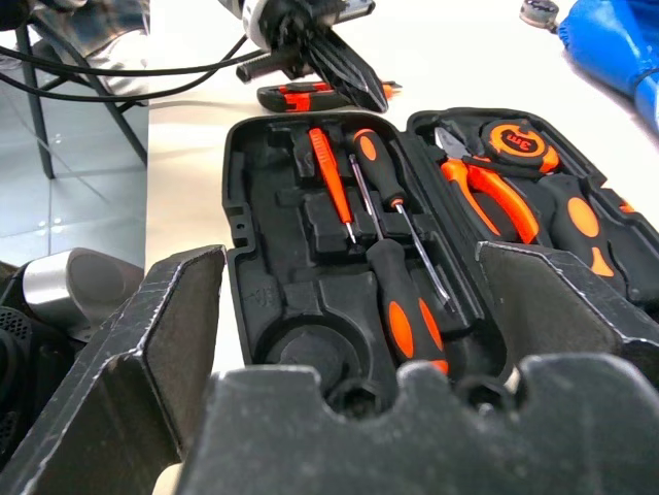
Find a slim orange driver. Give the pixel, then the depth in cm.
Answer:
[331, 174], 29.7 cm

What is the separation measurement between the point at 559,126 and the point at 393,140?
0.21 metres

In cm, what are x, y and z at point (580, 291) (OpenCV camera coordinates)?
(4.2, 0.7, 6.6)

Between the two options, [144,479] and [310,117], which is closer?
[144,479]

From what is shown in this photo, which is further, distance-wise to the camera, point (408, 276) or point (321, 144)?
point (321, 144)

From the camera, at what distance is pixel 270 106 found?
378mm

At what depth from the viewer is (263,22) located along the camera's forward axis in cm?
28.2

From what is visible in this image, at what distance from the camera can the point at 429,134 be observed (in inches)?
14.34

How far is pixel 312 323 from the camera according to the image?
22.7cm

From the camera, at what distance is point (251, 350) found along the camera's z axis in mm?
209

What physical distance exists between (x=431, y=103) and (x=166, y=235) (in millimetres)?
303

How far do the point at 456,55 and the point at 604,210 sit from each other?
30.5 centimetres

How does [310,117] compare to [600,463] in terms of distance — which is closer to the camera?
[600,463]

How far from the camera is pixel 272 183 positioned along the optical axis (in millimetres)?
305

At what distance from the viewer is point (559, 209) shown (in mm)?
296

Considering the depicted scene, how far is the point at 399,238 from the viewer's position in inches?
10.73

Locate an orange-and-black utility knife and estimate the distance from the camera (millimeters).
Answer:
[298, 96], 375 millimeters

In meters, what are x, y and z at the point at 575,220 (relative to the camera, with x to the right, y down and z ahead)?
(0.179, -0.018, 0.289)

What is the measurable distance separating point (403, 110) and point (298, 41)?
0.496 ft
